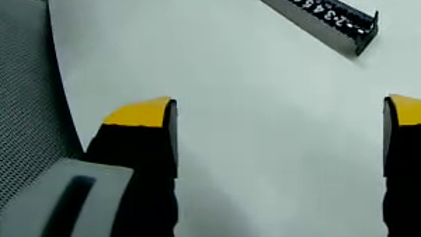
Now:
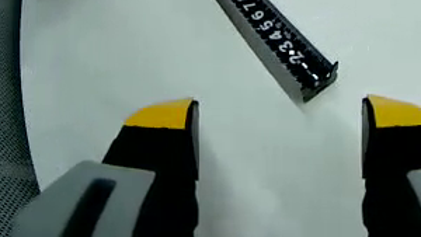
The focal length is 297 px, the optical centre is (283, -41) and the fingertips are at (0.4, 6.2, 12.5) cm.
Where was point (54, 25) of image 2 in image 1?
[93, 55]
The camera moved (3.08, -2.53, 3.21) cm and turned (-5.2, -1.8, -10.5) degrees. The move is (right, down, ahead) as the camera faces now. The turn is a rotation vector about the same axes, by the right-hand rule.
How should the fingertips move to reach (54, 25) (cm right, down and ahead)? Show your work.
Same point in image 1: (93, 55)
Lens distortion: too large to triangulate
Estimated depth ≈ 21.5 cm
Right of the camera ≈ -21.8 cm
Down from the camera ≈ 6.3 cm
Offset = (right, down, depth) − fingertips = (-21.8, 6.3, 21.5) − (0.4, 6.2, 12.5) = (-22.2, 0.1, 9.0) cm
If I closed now, would that point be between the fingertips? no
